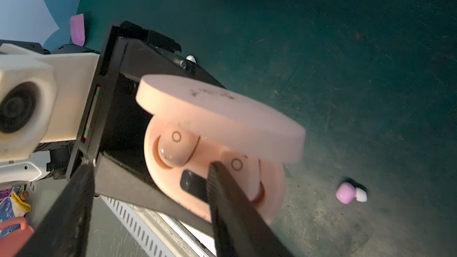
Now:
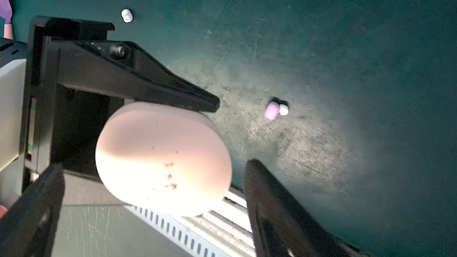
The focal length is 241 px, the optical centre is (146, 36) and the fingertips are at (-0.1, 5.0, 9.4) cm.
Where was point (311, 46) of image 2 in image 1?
[397, 128]
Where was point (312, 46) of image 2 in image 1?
[399, 129]
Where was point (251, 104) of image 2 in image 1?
[319, 180]
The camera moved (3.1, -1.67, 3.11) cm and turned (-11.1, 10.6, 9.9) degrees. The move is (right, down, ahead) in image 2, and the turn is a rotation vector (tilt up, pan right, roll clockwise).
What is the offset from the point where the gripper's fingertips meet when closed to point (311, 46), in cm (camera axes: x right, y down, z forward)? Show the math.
In image 1: (397, 128)
Lens distortion: small, but non-square pixels can throw off triangulation
Depth ≈ 27.9 cm
Right of the camera = (x − centre x) × depth ÷ focal length = (311 − 146) × 27.9 ÷ 241 = 19.1 cm
Down from the camera = (y − centre y) × depth ÷ focal length = (46 − 36) × 27.9 ÷ 241 = 1.2 cm
From the fingertips = (right, down, depth) − fingertips = (19.1, 1.2, 27.9) − (-0.1, 5.0, 9.4) = (19.2, -3.8, 18.5) cm
Between the fingers? no
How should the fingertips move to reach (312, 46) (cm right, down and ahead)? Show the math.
In image 1: (399, 129)
Lens distortion: small, but non-square pixels can throw off triangulation
Depth ≈ 27.8 cm
Right of the camera = (x − centre x) × depth ÷ focal length = (312 − 146) × 27.8 ÷ 241 = 19.1 cm
Down from the camera = (y − centre y) × depth ÷ focal length = (46 − 36) × 27.8 ÷ 241 = 1.2 cm
From the fingertips = (right, down, depth) − fingertips = (19.1, 1.2, 27.8) − (-0.1, 5.0, 9.4) = (19.2, -3.8, 18.4) cm
Between the fingers? no
